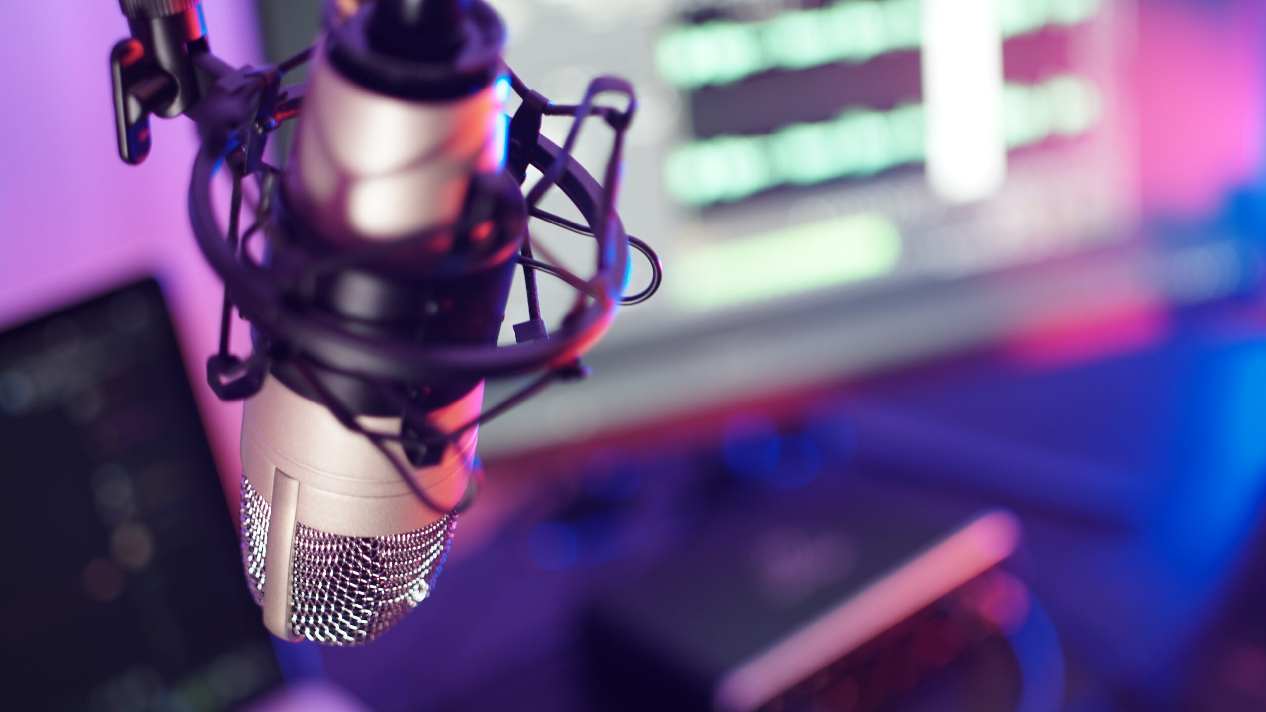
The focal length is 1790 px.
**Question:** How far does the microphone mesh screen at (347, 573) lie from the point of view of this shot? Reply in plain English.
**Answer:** The depth of the microphone mesh screen at (347, 573) is 45.4 centimetres.

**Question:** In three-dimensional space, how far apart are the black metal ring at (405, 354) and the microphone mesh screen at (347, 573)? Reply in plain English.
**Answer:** The distance of the black metal ring at (405, 354) from the microphone mesh screen at (347, 573) is about 10.9 centimetres.

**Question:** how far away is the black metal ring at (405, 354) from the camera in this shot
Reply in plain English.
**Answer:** In camera coordinates, the black metal ring at (405, 354) has a depth of 36.3 centimetres.

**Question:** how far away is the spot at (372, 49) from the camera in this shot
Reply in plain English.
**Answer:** By my estimate, the spot at (372, 49) is 37.1 centimetres from the camera.

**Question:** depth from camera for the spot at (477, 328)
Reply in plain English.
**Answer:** The distance from the camera to the spot at (477, 328) comes out to 40.7 centimetres.

